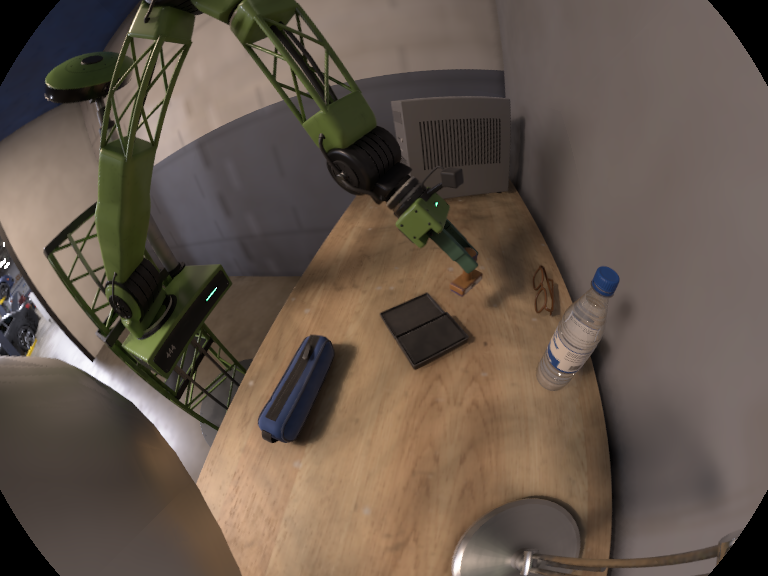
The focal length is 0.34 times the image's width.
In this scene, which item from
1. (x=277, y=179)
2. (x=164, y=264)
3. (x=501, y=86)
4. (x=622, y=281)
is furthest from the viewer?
(x=277, y=179)

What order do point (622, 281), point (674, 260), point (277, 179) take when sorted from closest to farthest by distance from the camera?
point (674, 260) → point (622, 281) → point (277, 179)

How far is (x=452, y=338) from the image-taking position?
0.432m

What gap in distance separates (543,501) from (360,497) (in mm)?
242

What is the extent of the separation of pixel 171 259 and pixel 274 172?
955 millimetres

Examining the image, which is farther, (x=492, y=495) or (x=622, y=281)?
(x=622, y=281)

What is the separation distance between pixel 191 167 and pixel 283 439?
2.026 meters

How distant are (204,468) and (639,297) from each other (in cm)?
74.4

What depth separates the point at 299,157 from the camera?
4.269 feet

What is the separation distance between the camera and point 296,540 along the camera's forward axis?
0.727ft

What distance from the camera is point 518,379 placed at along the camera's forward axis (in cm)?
36.4

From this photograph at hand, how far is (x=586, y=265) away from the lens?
1.386 feet

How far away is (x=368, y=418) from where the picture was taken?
36.2 cm

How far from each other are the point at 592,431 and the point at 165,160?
2.655 m

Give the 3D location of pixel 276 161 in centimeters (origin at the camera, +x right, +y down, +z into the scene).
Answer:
(-63.7, -75.0, 133.6)

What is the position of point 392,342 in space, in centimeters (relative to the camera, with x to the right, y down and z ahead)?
(1.5, 9.8, 46.3)

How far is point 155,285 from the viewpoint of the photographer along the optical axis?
48.9 cm

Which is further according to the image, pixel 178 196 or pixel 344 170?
pixel 178 196

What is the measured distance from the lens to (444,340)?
1.417 ft

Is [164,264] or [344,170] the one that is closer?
[344,170]

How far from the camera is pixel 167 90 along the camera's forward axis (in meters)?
0.245

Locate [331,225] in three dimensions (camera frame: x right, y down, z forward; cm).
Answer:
(-33.0, -39.3, 159.0)

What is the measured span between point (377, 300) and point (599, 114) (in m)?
0.588
